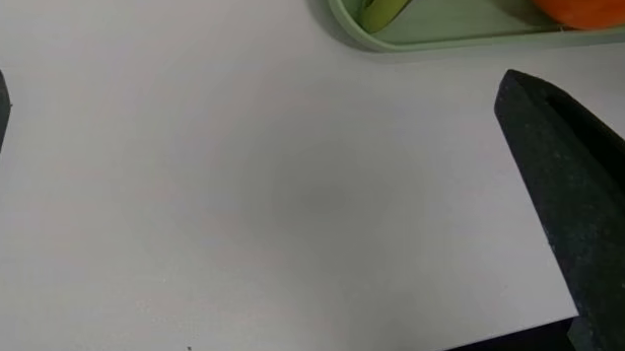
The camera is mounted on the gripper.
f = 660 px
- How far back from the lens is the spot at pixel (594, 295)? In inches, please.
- 4.1 inches.
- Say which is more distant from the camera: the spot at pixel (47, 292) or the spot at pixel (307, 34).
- The spot at pixel (307, 34).
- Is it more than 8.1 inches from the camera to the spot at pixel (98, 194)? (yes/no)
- Yes.
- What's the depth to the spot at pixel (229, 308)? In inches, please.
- 11.3 inches.
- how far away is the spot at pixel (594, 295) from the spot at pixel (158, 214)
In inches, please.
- 7.9 inches.
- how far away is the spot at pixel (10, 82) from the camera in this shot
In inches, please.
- 10.0 inches.
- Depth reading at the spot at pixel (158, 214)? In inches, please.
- 10.9 inches.
